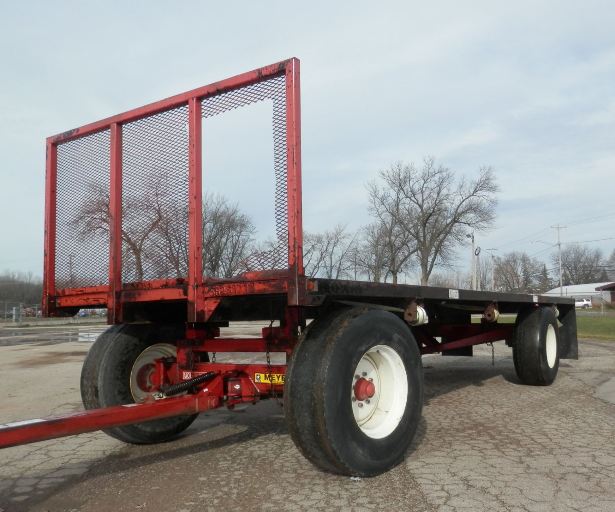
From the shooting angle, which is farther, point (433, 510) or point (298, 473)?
point (298, 473)

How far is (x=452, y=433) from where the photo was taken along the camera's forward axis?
4.90 metres

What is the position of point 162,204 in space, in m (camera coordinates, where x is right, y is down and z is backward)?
(-1.06, -0.37, -4.12)

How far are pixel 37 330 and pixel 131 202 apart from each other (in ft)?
87.8

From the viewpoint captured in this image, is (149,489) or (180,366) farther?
(180,366)

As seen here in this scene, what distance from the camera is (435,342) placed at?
22.2ft

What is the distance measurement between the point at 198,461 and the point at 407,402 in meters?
1.62

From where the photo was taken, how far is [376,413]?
13.1 feet

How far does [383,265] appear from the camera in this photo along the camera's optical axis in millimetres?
9712

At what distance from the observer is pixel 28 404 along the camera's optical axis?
6.87m

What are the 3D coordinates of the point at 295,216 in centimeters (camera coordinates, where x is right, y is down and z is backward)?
(-7, -24, -346)

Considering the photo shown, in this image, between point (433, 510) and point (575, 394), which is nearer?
point (433, 510)

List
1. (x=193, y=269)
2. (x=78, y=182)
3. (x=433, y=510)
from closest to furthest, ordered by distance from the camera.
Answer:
1. (x=433, y=510)
2. (x=193, y=269)
3. (x=78, y=182)

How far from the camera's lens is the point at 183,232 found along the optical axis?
4.01 meters

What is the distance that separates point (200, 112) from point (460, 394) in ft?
15.8

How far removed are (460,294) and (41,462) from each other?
12.5 ft

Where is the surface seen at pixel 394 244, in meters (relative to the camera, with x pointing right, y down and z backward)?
(2.79, -0.38, -18.22)

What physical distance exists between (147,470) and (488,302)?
4.11 metres

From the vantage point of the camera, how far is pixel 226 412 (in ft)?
20.7

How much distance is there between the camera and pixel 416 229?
103ft

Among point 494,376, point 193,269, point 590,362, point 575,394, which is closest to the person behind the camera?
point 193,269

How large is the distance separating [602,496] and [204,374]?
274 centimetres

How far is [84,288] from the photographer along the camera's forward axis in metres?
4.44
